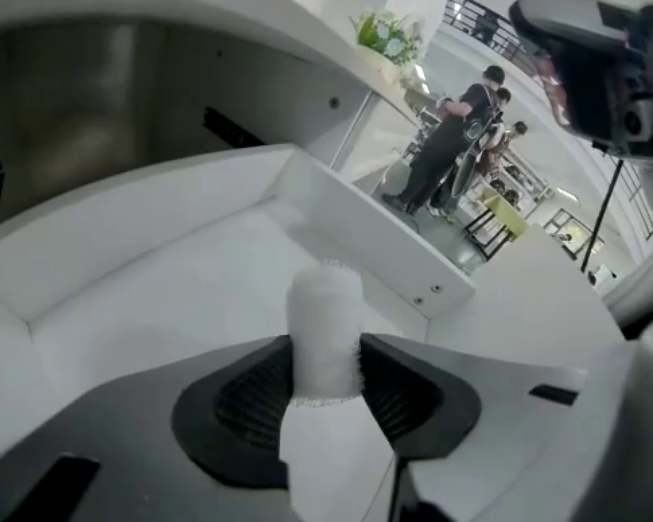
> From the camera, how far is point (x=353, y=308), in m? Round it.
0.12 metres
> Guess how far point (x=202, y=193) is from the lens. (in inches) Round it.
6 inches
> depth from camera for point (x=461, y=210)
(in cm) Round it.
301 centimetres
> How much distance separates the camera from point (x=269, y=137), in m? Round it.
0.26 metres
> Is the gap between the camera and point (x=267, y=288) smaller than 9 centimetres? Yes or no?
no
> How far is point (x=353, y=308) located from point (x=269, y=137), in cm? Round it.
27 centimetres
